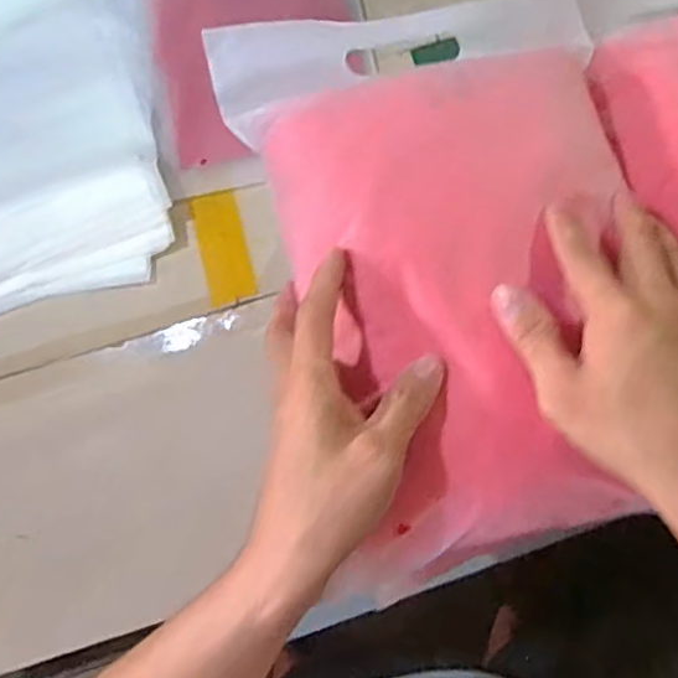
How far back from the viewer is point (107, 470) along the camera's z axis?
2.308 feet

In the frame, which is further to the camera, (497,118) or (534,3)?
(534,3)

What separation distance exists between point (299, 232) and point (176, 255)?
363 mm

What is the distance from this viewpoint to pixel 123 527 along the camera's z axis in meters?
0.699

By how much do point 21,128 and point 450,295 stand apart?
22.95 inches

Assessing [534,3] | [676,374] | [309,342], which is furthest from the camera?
[534,3]

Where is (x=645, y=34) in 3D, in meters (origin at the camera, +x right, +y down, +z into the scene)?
(0.202, -0.201, 0.417)

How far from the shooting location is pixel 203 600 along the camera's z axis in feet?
1.124

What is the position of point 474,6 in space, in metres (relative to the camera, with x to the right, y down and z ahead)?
(0.096, -0.231, 0.456)

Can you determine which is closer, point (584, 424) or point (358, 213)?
point (584, 424)

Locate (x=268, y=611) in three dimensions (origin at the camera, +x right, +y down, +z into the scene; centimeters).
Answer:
(-2.7, 11.7, 31.6)

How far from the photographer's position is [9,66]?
0.799 m

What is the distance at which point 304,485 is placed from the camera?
31.4 cm

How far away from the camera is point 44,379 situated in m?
0.700

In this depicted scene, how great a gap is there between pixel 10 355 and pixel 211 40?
1.337 feet

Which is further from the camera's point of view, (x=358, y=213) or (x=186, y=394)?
(x=186, y=394)

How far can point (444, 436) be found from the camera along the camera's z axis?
33.5 cm

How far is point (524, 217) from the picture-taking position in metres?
0.357

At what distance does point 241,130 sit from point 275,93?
0.107ft

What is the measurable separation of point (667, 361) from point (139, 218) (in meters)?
0.554

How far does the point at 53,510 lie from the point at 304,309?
1.488 ft

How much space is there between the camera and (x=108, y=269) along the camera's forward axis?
0.720 meters

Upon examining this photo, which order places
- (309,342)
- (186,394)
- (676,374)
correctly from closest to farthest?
(676,374), (309,342), (186,394)
